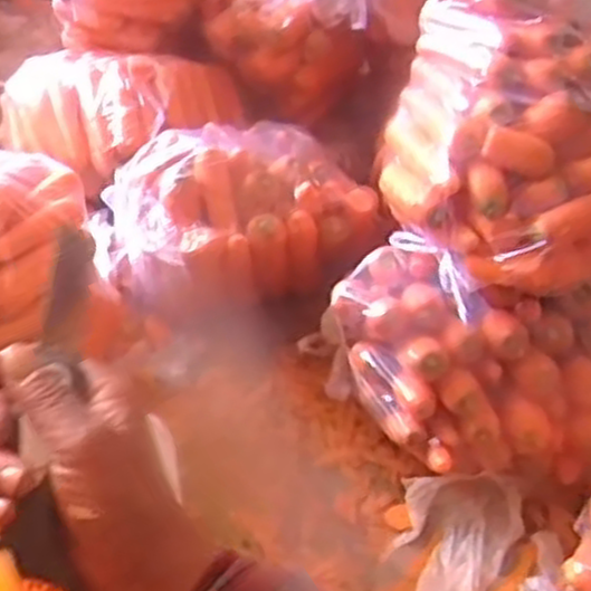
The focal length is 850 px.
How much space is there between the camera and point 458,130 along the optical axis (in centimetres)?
94.3

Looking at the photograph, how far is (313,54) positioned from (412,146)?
0.38 metres

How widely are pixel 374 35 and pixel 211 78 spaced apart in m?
0.25

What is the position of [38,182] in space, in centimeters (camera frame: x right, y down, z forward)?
(-29.6, -13.0, 95.8)

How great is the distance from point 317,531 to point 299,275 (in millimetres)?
313

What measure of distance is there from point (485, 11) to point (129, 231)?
20.01 inches

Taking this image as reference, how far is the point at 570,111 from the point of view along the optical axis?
2.973 ft

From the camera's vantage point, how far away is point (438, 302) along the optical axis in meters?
0.98

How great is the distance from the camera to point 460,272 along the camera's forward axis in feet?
3.14

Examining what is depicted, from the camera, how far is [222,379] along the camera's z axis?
1.09 m

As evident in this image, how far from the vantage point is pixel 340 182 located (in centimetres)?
109.9

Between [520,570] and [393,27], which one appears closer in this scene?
[520,570]

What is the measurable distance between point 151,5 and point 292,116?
28.1 cm

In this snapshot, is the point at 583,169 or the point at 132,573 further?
the point at 583,169

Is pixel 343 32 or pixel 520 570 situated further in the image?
pixel 343 32

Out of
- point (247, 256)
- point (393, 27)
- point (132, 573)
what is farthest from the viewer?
point (393, 27)

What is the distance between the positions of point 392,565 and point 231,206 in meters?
0.46

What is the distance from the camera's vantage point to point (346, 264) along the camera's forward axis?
1.11 meters

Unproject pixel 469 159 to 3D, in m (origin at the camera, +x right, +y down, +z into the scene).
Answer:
(0.186, -0.147, 0.924)

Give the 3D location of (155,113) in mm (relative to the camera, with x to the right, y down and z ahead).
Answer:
(-190, -248, 1135)

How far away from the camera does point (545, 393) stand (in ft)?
3.13

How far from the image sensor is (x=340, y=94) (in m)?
1.37

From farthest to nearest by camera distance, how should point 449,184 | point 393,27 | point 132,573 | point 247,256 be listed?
point 393,27, point 247,256, point 449,184, point 132,573
